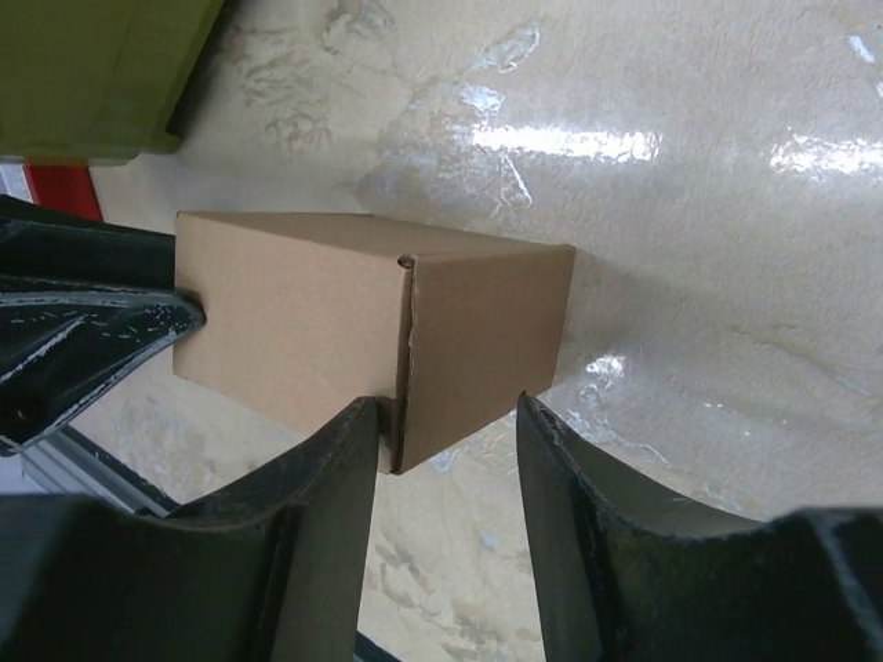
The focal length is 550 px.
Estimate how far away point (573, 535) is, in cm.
7.0
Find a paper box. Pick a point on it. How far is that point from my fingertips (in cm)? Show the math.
Where the fingertips would meet: pixel (447, 404), depth ≈ 14.9 cm
Paper box: pixel (297, 333), depth ≈ 15.7 cm
Ahead = object depth - fingertip depth = 15.7 - 14.9 = 0.8 cm
Right of the fingertips ≈ -4.4 cm
Down from the fingertips ≈ -2.0 cm
Distance = √(ahead² + right² + down²) = √(0.8² + (-4.4)² + (-2.0)²) = 4.9 cm
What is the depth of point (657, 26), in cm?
18.3
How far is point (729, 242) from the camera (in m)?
0.18
